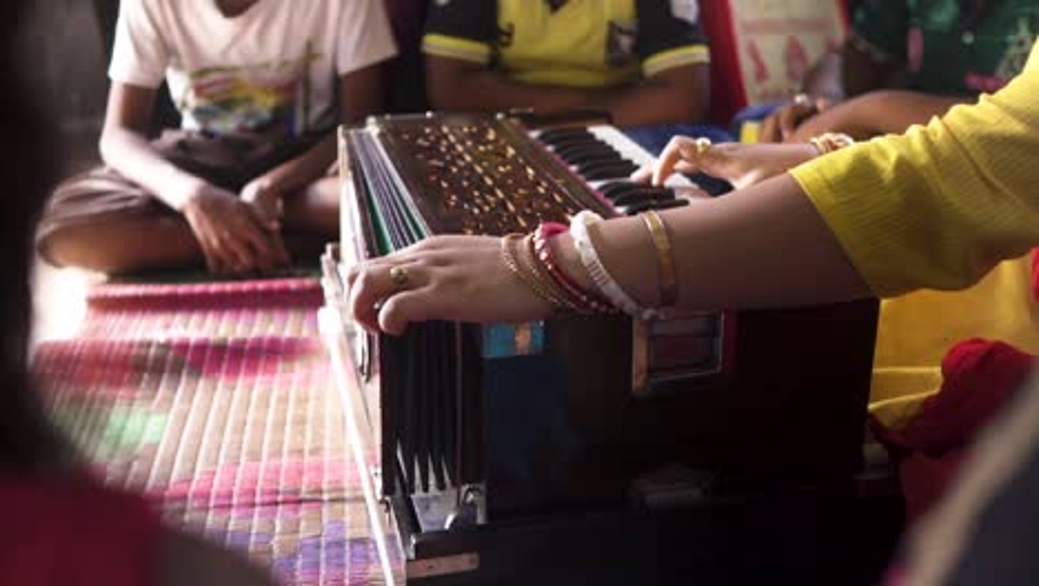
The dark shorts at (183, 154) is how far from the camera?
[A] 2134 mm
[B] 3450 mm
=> A
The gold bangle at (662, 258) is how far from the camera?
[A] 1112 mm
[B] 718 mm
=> A
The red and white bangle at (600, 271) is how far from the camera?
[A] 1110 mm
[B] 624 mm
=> A
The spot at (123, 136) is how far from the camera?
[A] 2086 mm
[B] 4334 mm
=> A
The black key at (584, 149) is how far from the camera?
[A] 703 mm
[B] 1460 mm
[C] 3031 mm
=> B
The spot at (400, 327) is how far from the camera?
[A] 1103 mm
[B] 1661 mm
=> A
